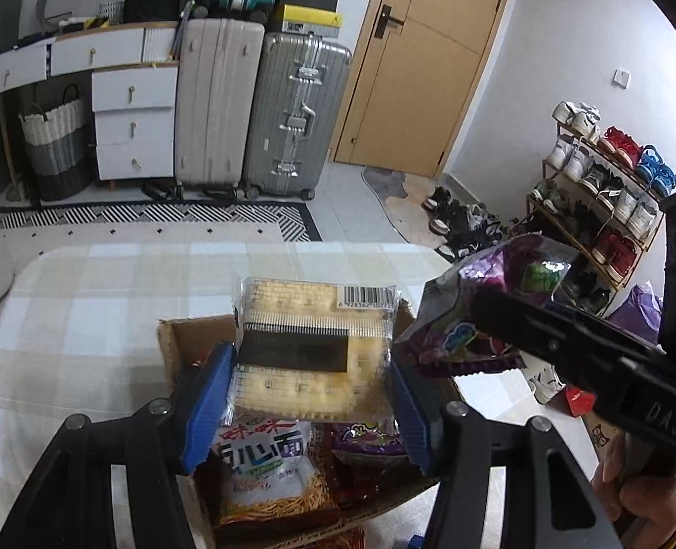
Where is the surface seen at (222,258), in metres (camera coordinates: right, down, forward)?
(-0.155, -0.021, 0.395)

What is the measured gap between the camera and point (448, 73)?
1.606 meters

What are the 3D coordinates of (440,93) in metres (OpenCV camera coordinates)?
(0.707, -1.187, 1.702)

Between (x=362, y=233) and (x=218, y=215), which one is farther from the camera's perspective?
(x=362, y=233)

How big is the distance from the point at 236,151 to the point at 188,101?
0.296 metres

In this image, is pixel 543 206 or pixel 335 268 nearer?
pixel 335 268

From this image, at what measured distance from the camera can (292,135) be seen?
1133mm

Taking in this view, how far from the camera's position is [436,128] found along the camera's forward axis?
190.0 centimetres

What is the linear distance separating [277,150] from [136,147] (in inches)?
23.20

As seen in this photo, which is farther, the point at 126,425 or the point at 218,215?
the point at 218,215

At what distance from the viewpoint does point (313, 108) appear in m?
1.079

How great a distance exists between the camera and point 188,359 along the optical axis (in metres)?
0.217

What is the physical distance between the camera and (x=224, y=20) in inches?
28.97

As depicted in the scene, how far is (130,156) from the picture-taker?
0.963 metres

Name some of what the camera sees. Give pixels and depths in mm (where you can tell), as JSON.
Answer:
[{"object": "pale checked cloth", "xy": [96, 316], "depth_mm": 262}, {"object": "purple snack bag", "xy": [367, 446], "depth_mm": 180}, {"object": "shoe rack", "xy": [605, 197]}, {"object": "open cardboard box", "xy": [180, 340], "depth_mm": 202}, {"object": "noodle snack bag", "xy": [264, 464], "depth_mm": 143}]

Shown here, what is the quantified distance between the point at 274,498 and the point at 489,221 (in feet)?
6.038

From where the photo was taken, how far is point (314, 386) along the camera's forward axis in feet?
0.363

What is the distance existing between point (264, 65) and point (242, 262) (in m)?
0.912
